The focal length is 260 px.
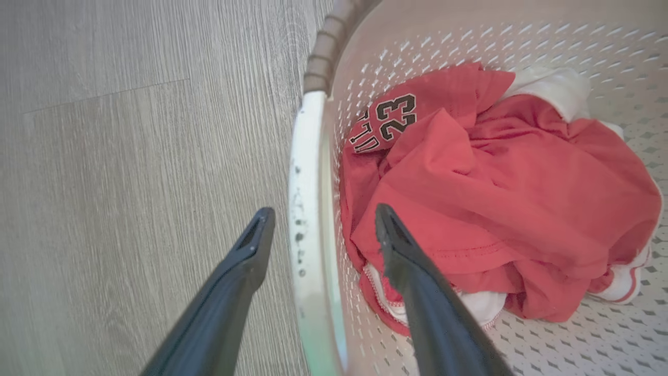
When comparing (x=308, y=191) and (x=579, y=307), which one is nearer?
(x=308, y=191)

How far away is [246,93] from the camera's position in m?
0.250

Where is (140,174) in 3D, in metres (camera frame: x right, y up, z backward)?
(-0.190, 0.004, -0.246)

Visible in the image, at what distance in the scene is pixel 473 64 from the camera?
0.178 meters

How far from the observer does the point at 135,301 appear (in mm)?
243

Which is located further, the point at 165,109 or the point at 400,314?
the point at 165,109

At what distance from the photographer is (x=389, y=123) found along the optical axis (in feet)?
0.638

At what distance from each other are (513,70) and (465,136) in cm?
7.8

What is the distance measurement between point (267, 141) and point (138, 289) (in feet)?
0.638

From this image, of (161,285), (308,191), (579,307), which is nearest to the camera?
(308,191)

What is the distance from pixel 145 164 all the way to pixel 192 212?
6.7 cm

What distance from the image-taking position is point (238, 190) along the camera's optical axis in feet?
0.810

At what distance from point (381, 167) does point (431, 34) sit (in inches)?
3.76

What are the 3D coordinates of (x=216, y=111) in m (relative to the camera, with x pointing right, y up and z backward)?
(-0.114, 0.066, -0.249)

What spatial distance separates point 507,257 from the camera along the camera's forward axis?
174 mm

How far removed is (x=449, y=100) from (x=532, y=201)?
0.088 metres

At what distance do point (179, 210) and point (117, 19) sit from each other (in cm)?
21.0

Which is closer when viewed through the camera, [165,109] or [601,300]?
[601,300]

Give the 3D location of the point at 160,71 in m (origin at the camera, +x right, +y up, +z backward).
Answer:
(-0.172, 0.107, -0.250)

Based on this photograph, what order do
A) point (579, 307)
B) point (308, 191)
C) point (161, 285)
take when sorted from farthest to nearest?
point (161, 285), point (579, 307), point (308, 191)

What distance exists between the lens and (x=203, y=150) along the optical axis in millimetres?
248

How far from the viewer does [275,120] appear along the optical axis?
0.818 ft

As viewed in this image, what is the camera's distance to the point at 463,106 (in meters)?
0.183
